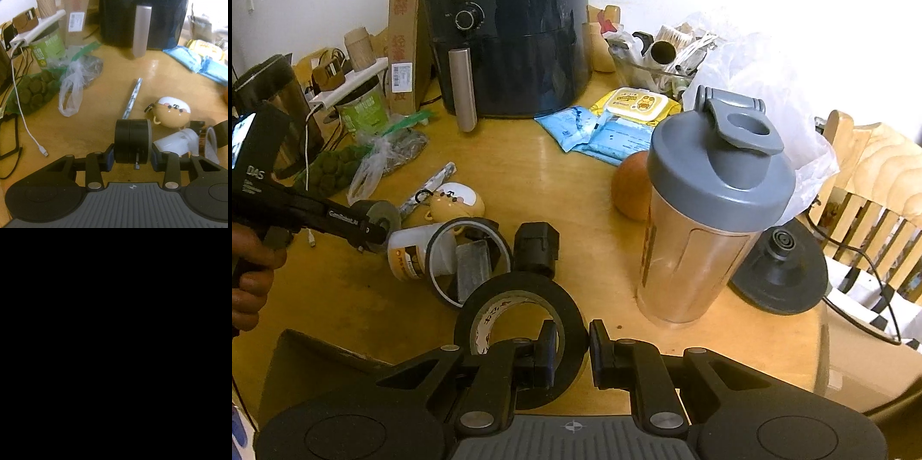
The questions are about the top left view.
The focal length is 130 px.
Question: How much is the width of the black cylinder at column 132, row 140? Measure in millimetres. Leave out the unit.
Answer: 35

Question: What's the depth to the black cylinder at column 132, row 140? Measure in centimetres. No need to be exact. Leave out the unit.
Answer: 12

